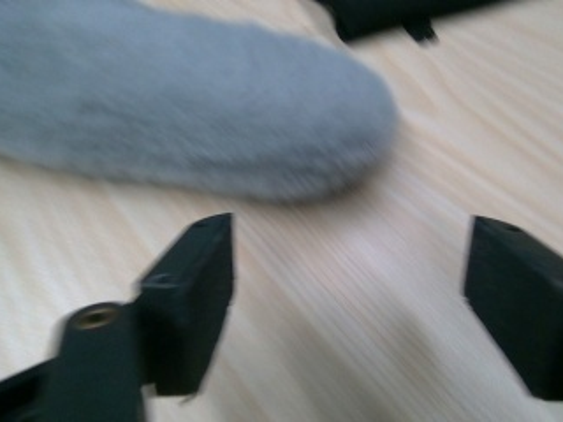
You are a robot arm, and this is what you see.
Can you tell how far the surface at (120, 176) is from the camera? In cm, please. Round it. ~16 centimetres
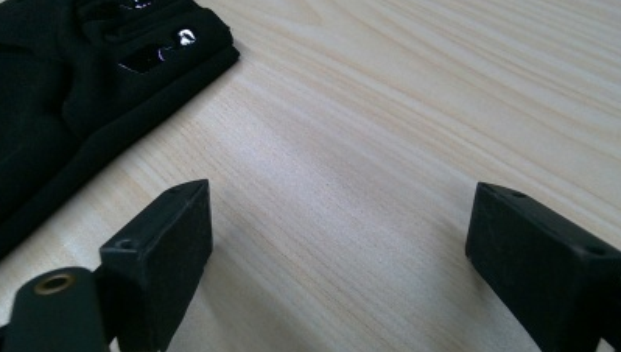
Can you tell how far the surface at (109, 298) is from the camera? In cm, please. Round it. ~6 centimetres
